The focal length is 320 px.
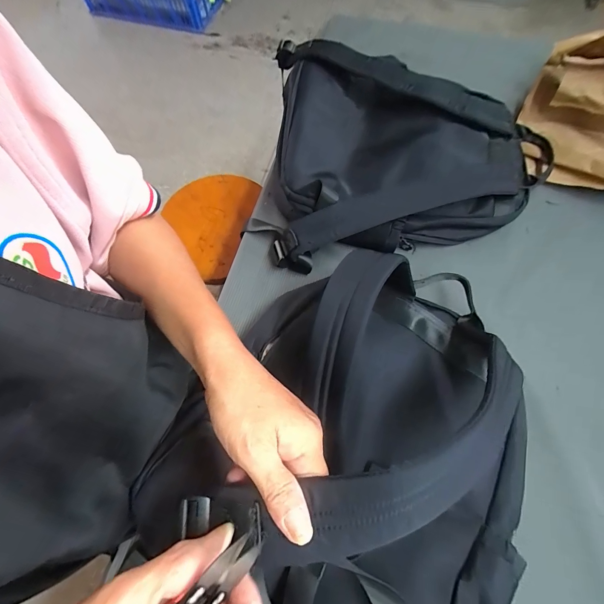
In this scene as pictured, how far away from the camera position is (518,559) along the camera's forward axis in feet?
0.906

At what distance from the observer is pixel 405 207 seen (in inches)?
15.80

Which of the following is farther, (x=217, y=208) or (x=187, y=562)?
(x=217, y=208)

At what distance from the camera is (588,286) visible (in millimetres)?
437

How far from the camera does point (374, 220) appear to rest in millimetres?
406

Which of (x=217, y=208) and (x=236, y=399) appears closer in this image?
(x=236, y=399)

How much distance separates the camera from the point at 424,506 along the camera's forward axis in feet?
0.604

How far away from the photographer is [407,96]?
1.626ft

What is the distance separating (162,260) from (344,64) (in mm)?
479

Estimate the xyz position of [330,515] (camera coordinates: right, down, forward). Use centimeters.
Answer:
(1.6, 12.0, 18.0)

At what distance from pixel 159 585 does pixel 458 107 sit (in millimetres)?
620

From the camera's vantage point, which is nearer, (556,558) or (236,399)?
(236,399)

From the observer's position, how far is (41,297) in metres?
0.152

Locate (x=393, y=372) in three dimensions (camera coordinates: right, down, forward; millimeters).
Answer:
(101, 79, 357)

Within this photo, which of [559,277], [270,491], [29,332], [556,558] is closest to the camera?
[29,332]

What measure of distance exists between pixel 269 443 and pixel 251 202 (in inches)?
26.42

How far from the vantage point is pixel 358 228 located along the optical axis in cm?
40.6

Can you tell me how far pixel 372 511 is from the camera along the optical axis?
178mm

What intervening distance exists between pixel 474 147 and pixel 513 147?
0.232 feet

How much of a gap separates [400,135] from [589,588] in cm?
59.3

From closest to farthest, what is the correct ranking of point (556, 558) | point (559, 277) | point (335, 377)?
point (335, 377)
point (556, 558)
point (559, 277)

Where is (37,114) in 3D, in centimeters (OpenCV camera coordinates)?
(-14.0, -9.9, 17.0)

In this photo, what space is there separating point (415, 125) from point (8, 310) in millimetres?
535
